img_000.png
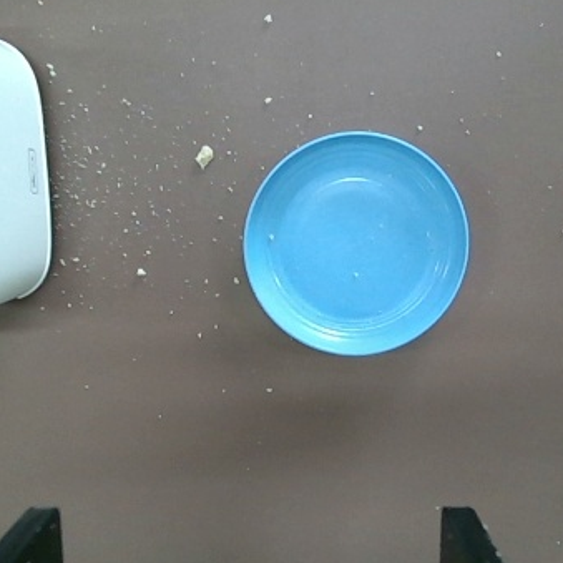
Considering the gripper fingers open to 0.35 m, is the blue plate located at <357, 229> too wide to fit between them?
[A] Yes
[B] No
[B] No
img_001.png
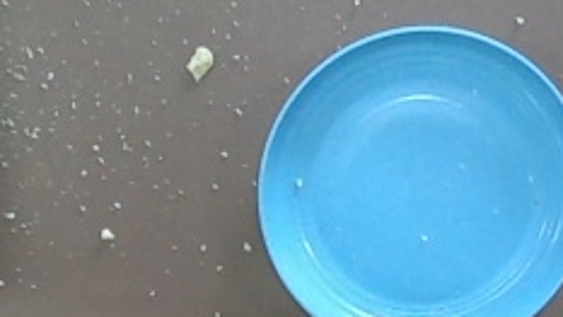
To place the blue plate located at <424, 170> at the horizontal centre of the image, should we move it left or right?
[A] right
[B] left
[B] left
